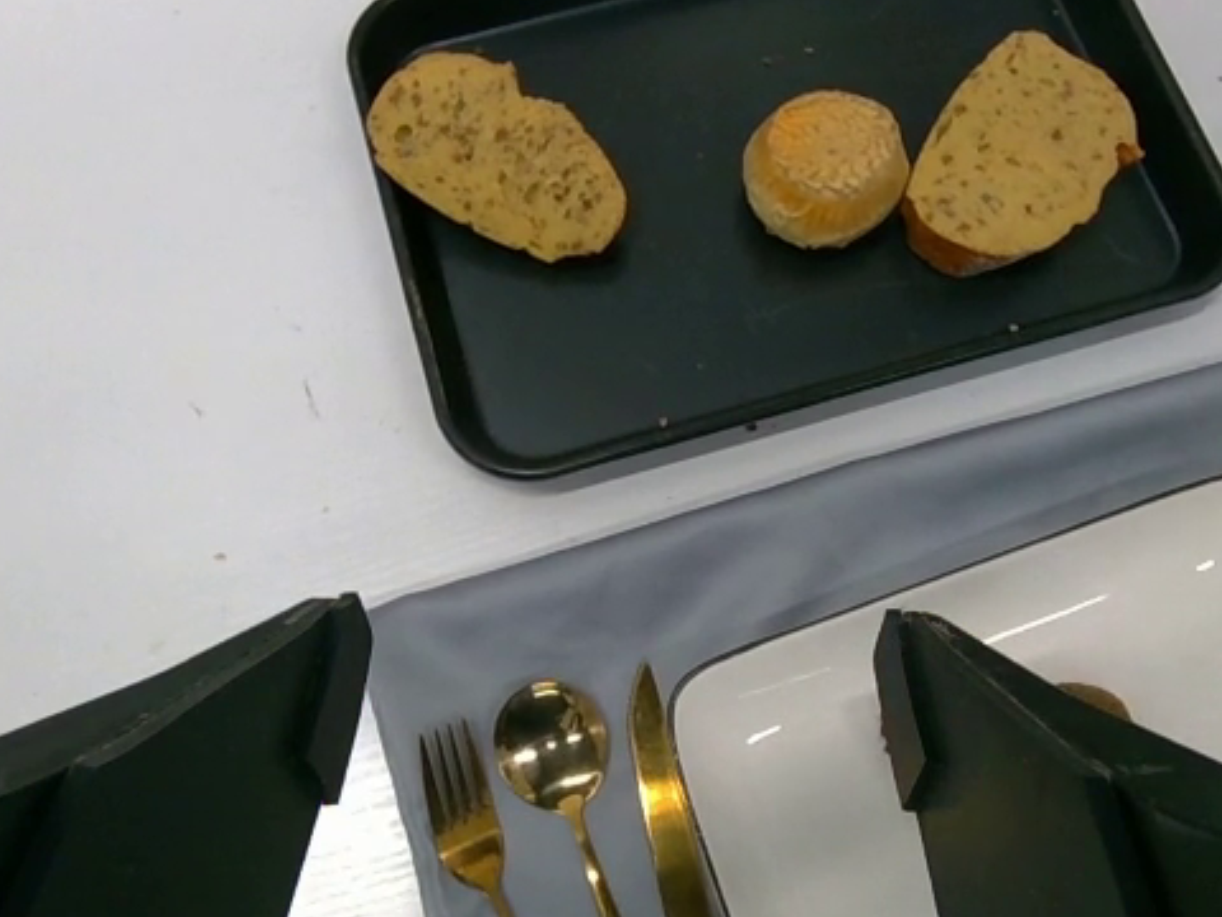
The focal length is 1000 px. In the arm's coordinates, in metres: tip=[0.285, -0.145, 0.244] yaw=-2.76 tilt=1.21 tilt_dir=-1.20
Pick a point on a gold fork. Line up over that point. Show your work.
Gold fork: at (467, 829)
Spot straight below the gripper: (623, 762)
Gap right in the image ≈ -0.056 m
Gap up in the image ≈ -0.024 m
Image right, in the arm's axes = (cos(yaw), sin(yaw)) = (cos(-2.76), sin(-2.76)) = (-0.928, -0.372)
Image up, in the arm's axes = (-sin(yaw), cos(yaw)) = (0.372, -0.928)
Move = gap right · image right + gap up · image up = -0.056 · (-0.928, -0.372) + (-0.024) · (0.372, -0.928) = (0.043, 0.043) m
Goal = tip + move = (0.285, -0.145) + (0.043, 0.043) = (0.328, -0.102) m
Distance to move = √(0.043² + 0.043²) = 0.061 m
Already lined up (within 0.02 m)? 0.061 ≥ 0.02, so no
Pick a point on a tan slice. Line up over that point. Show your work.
Tan slice: at (507, 164)
Spot straight below the gripper: (623, 762)
Gap right in the image ≈ -0.051 m
Gap up in the image ≈ 0.232 m
Image right, in the arm's axes = (cos(yaw), sin(yaw)) = (cos(-2.76), sin(-2.76)) = (-0.928, -0.372)
Image up, in the arm's axes = (-sin(yaw), cos(yaw)) = (0.372, -0.928)
Move = gap right · image right + gap up · image up = -0.051 · (-0.928, -0.372) + 0.232 · (0.372, -0.928) = (0.134, -0.196) m
Goal = tip + move = (0.285, -0.145) + (0.134, -0.196) = (0.419, -0.341) m
Distance to move = √(0.134² + (-0.196)²) = 0.237 m
Already lined up (within 0.02 m)? 0.237 ≥ 0.02, so no
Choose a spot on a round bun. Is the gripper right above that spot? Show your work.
Round bun: at (823, 164)
Spot straight below the gripper: (623, 762)
Gap right in the image ≈ 0.076 m
Gap up in the image ≈ 0.229 m
Image right, in the arm's axes = (cos(yaw), sin(yaw)) = (cos(-2.76), sin(-2.76)) = (-0.928, -0.372)
Image up, in the arm's axes = (-sin(yaw), cos(yaw)) = (0.372, -0.928)
Move = gap right · image right + gap up · image up = 0.076 · (-0.928, -0.372) + 0.229 · (0.372, -0.928) = (0.015, -0.241) m
Goal = tip + move = (0.285, -0.145) + (0.015, -0.241) = (0.300, -0.386) m
Distance to move = √(0.015² + (-0.241)²) = 0.241 m
Lined up (within 0.02 m)? 0.241 ≥ 0.02, so no
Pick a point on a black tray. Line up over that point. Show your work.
Black tray: at (670, 31)
Spot straight below the gripper: (623, 762)
Gap right in the image ≈ 0.016 m
Gap up in the image ≈ 0.327 m
Image right, in the arm's axes = (cos(yaw), sin(yaw)) = (cos(-2.76), sin(-2.76)) = (-0.928, -0.372)
Image up, in the arm's axes = (-sin(yaw), cos(yaw)) = (0.372, -0.928)
Move = gap right · image right + gap up · image up = 0.016 · (-0.928, -0.372) + 0.327 · (0.372, -0.928) = (0.107, -0.309) m
Goal = tip + move = (0.285, -0.145) + (0.107, -0.309) = (0.392, -0.454) m
Distance to move = √(0.107² + (-0.309)²) = 0.327 m
Already lined up (within 0.02 m)? 0.327 ≥ 0.02, so no
